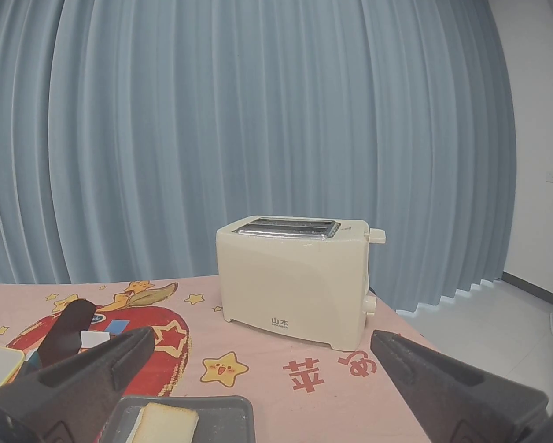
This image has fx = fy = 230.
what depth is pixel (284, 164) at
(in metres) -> 1.018
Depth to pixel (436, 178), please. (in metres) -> 1.204
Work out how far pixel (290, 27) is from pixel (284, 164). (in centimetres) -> 66.2
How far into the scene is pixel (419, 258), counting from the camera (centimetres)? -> 132.3
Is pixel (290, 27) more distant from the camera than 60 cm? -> Yep
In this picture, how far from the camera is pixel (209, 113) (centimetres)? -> 89.3
